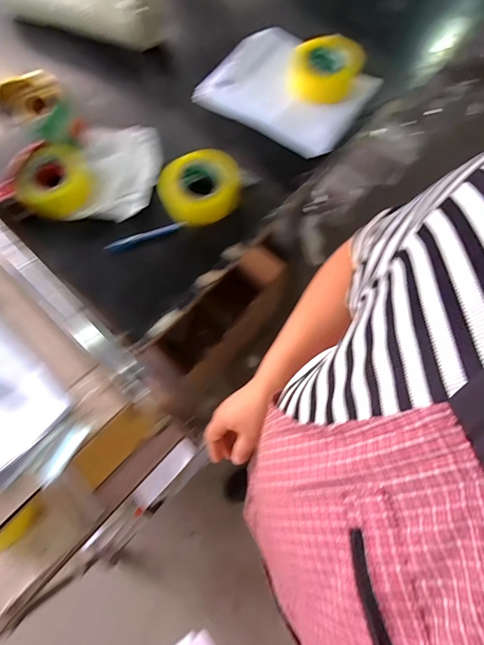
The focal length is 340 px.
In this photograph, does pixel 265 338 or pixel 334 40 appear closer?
pixel 334 40

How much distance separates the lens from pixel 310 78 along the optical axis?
693 millimetres

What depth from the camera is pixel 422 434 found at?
17.5cm

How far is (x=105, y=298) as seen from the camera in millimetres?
726

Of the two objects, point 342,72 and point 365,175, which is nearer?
point 342,72

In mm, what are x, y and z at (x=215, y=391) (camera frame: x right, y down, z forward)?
(-96, 249, 1212)

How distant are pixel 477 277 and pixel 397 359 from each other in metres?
0.060

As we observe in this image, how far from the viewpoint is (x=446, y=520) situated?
0.538 ft

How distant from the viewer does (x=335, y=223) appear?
3.963 ft

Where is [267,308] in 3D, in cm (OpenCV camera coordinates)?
(8.9, -4.7, 117.6)

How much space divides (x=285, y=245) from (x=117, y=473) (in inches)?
29.83

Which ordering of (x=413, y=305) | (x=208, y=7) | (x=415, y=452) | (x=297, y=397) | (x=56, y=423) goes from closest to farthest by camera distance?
(x=415, y=452), (x=413, y=305), (x=297, y=397), (x=56, y=423), (x=208, y=7)

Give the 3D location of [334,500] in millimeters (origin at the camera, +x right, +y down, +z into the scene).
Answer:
(59, 114, 216)

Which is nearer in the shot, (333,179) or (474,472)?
(474,472)

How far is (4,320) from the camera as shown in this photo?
529mm

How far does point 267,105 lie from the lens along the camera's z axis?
2.324 feet

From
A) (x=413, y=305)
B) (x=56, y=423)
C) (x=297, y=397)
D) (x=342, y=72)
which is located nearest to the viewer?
(x=413, y=305)

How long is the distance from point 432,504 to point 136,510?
43.24 inches

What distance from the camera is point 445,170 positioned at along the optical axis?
137.8 centimetres

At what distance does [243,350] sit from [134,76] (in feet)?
2.794

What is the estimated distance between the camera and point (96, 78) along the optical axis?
2.679 ft

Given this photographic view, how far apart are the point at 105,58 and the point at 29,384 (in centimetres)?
80.0
